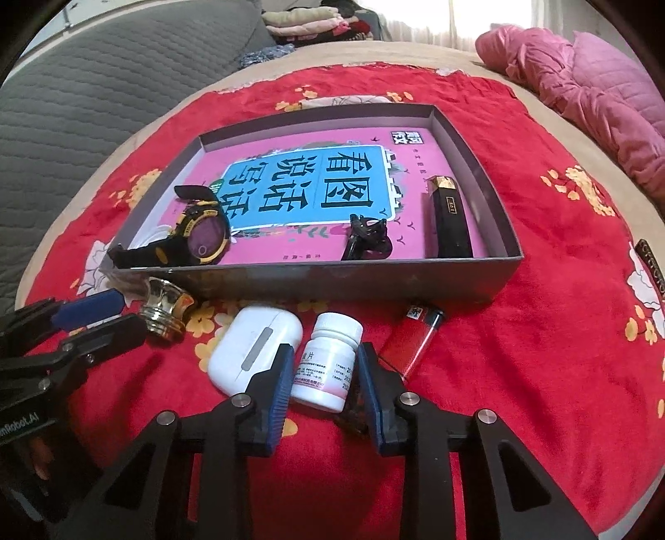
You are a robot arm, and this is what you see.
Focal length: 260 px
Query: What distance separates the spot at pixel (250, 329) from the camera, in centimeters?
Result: Roughly 13.3 cm.
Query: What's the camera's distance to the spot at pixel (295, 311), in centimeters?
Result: Roughly 15.0 cm.
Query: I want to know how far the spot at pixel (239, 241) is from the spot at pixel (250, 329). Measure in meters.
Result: Roughly 0.075 m.
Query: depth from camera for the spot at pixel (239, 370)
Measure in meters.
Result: Roughly 0.119 m.
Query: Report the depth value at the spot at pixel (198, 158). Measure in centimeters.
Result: Roughly 27.7 cm.
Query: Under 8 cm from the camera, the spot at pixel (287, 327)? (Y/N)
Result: N.
